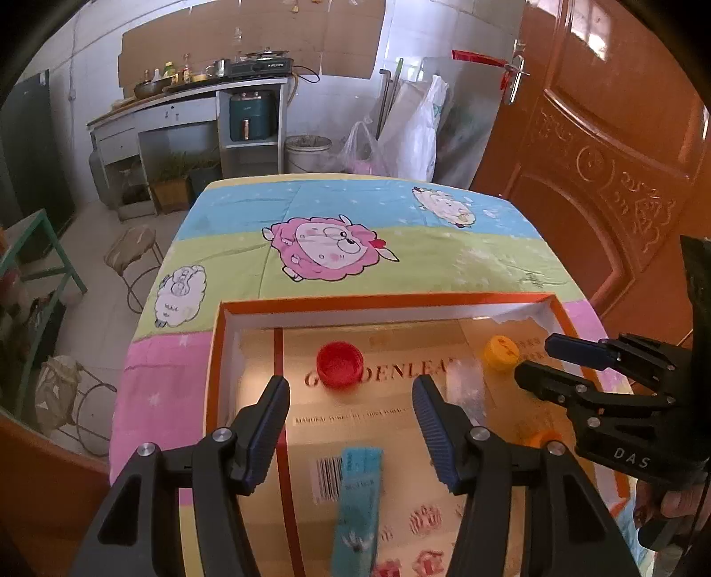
(1) For this image, determine the depth of the spot at <217, 426>. Give it in cm.
Solution: about 13.1cm
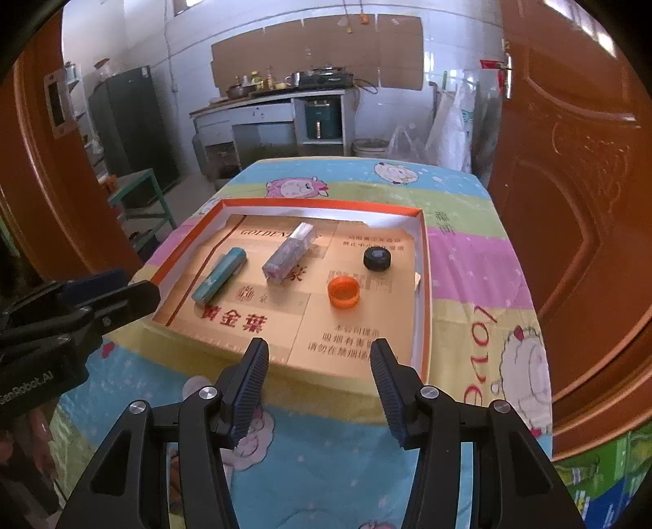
(2) For this image, determine the depth of the spot at <363, 141>. Give it in cm.
Solution: about 170.4cm
